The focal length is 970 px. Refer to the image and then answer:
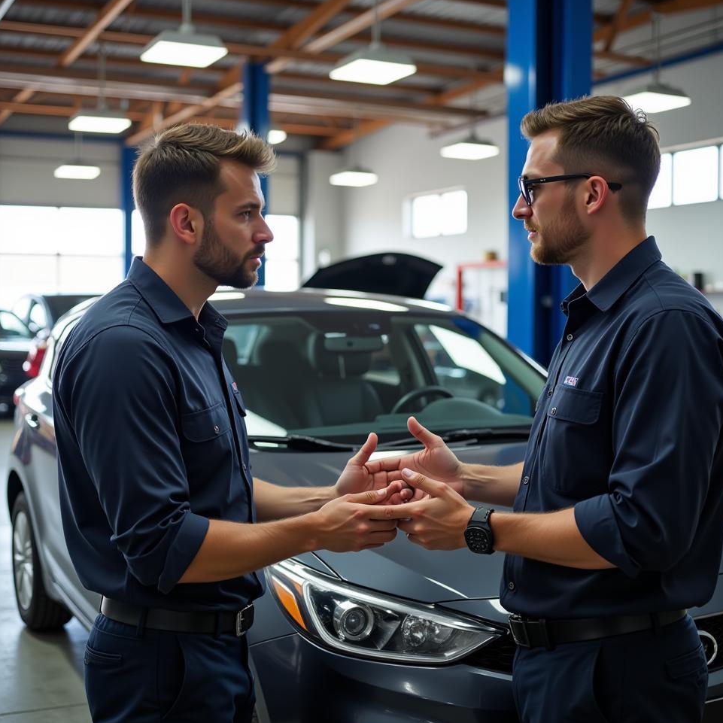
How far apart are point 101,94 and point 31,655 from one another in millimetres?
11910

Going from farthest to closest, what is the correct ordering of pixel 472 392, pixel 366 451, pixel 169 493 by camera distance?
pixel 472 392
pixel 366 451
pixel 169 493

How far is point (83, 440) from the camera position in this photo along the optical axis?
159 cm

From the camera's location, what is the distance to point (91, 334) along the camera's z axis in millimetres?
1629

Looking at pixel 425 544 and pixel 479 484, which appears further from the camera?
pixel 479 484

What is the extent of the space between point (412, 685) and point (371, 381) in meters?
1.73

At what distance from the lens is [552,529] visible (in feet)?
5.23

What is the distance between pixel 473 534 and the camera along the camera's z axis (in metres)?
1.67

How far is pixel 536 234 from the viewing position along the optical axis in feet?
5.91

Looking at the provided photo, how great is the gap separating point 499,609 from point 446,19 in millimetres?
12545

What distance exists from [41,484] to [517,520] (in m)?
2.49

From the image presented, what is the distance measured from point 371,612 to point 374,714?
0.22m

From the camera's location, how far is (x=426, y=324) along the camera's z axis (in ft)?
12.1

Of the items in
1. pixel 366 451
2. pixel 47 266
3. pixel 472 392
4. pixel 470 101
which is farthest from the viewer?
pixel 47 266

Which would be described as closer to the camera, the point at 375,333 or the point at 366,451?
the point at 366,451

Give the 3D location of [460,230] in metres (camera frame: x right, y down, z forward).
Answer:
(1.87, -2.48, 18.29)

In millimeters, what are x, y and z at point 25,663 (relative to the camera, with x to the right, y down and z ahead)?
(-1302, 1171, 3751)

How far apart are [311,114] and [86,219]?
5.38 metres

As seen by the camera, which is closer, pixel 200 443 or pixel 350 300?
pixel 200 443

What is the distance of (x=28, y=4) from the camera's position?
41.4ft

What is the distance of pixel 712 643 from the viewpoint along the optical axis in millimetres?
2201

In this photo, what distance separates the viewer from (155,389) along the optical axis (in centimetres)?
160

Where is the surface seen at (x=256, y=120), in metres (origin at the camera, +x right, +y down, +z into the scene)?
(-1.39, -3.19, 12.84)
